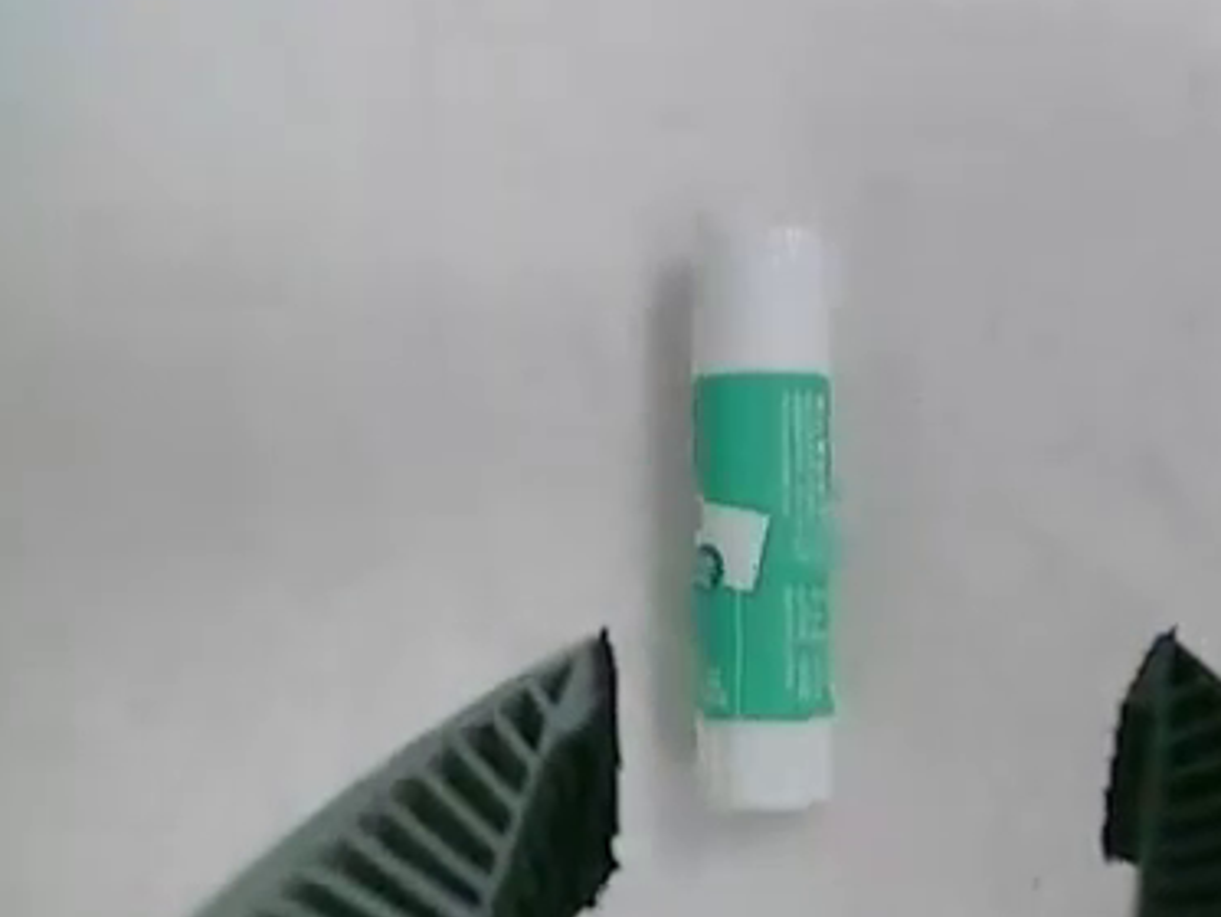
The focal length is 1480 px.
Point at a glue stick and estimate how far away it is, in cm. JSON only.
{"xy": [767, 509], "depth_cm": 21.2}
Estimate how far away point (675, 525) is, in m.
0.226
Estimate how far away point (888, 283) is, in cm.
22.3
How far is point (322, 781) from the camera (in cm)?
23.2
